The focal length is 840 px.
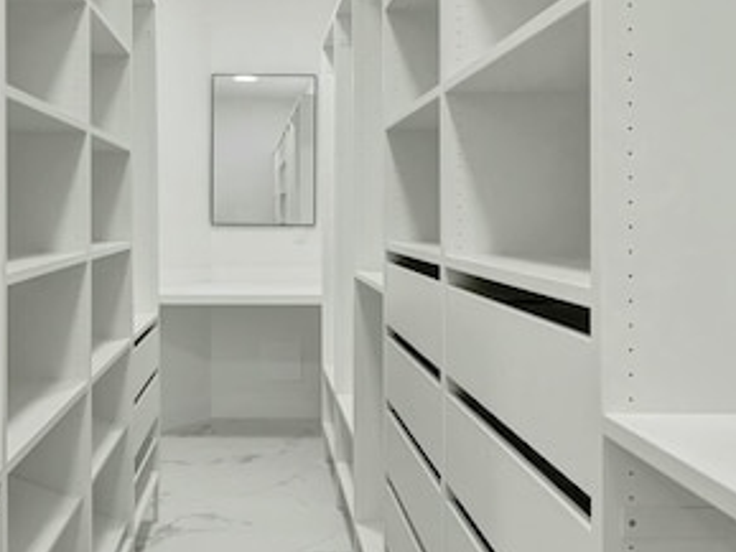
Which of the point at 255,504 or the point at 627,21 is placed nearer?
the point at 627,21

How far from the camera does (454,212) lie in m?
1.56

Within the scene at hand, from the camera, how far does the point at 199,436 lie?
452 centimetres

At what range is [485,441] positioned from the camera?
1.36 meters

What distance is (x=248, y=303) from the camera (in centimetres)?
420

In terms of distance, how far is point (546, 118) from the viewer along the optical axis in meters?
1.58

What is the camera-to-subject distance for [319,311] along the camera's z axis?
4.58 metres

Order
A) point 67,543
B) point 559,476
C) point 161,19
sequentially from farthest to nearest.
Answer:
point 161,19
point 67,543
point 559,476

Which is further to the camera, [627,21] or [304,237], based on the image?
[304,237]

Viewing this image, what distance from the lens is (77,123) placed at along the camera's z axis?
1.79 m

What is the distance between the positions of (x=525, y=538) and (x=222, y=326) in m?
3.63

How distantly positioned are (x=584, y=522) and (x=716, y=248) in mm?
325

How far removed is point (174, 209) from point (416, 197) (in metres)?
2.50

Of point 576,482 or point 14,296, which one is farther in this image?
point 14,296

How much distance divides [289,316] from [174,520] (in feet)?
5.20

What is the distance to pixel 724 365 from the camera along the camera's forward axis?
3.07 feet

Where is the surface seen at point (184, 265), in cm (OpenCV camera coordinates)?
(-102, -6, 455)

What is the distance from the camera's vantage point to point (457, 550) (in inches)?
61.0

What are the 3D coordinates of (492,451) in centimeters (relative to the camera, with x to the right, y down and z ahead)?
(18, 26, 132)

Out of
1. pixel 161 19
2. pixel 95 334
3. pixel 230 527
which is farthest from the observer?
pixel 161 19

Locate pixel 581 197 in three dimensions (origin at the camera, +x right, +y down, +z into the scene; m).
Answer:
(0.39, -0.15, 1.62)

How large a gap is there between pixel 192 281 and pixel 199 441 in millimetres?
864

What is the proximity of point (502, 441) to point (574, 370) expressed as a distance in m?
0.32
